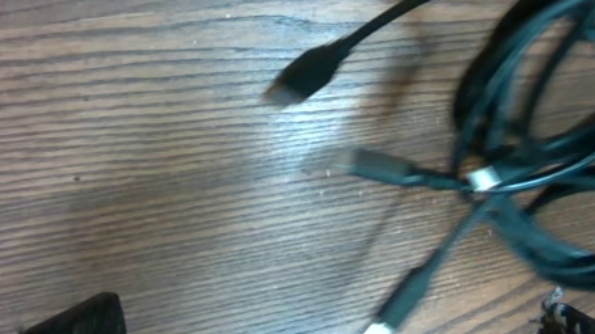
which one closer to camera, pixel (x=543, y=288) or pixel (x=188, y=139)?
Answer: pixel (x=188, y=139)
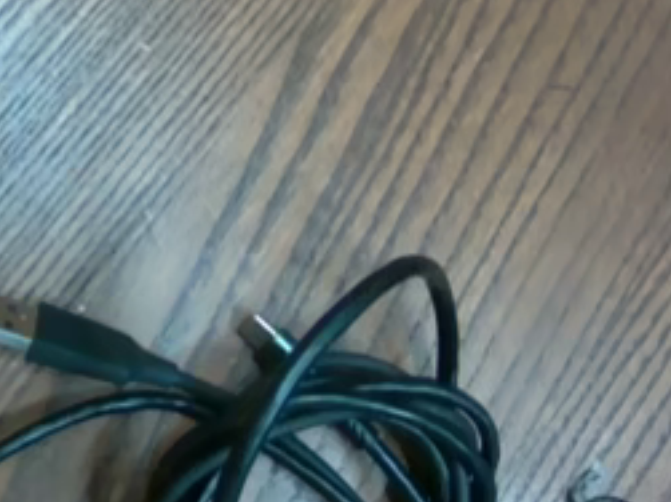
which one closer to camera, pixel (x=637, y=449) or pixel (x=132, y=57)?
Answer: pixel (x=132, y=57)
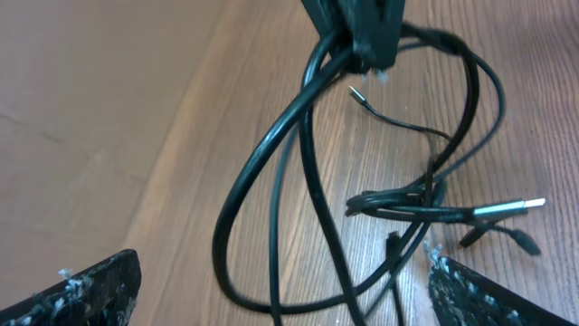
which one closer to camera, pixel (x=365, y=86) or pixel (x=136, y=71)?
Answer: pixel (x=365, y=86)
